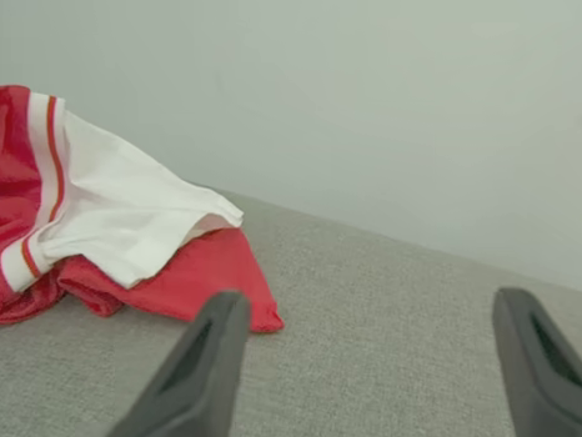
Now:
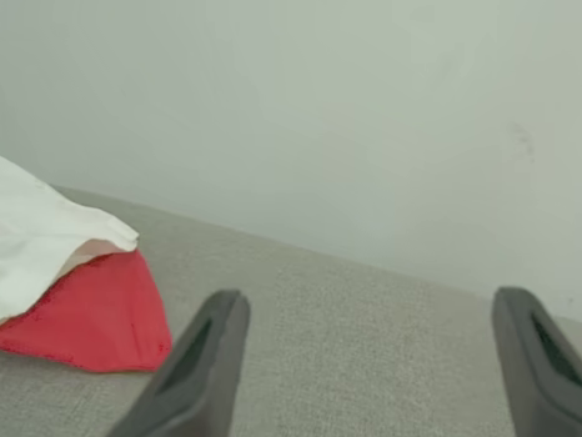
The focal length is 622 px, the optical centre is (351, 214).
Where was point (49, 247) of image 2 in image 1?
[173, 220]
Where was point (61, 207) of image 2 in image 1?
[177, 187]
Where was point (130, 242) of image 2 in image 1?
[236, 219]
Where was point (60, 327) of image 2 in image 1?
[182, 290]
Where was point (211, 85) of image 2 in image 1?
[289, 82]
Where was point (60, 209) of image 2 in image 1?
[176, 188]
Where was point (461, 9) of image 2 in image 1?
[533, 7]
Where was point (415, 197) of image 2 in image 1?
[483, 192]
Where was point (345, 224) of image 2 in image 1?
[413, 216]
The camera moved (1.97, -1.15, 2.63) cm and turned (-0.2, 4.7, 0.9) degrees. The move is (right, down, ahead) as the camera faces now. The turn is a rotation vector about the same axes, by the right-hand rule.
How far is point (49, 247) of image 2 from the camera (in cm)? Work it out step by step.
In image 1: (173, 220)
Lens distortion: small
With the camera's turn undone = (173, 220) rotated by (0.2, -4.7, -0.9) degrees = (116, 221)
Parallax in x = 116 − 49 = 67 px
Pixels from centre = 116 − 351 = -235 px
Depth = (focal length × move right − pixels from centre × move ahead) / parallax = (622 × 1.97 − (-235) × 2.63) / 67 = (1225.34 − (-618.05)) / 67 = 1843.39 / 67 = 27.5 cm
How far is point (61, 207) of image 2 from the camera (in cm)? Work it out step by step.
In image 1: (177, 187)
Lens distortion: small
With the camera's turn undone = (177, 187) rotated by (0.2, -4.7, -0.9) degrees = (120, 187)
Parallax in x = 120 − 61 = 59 px
Pixels from centre = 120 − 351 = -231 px
Depth = (focal length × move right − pixels from centre × move ahead) / parallax = (622 × 1.97 − (-231) × 2.63) / 59 = (1225.34 − (-607.53)) / 59 = 1832.87 / 59 = 31.1 cm
